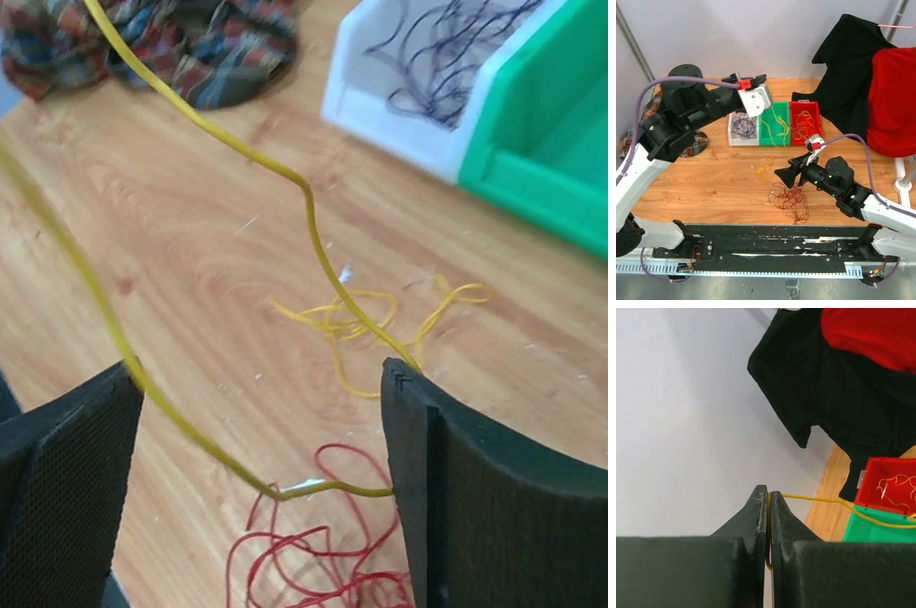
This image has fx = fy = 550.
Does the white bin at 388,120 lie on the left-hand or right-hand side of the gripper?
right

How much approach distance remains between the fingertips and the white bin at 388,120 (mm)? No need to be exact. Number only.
239

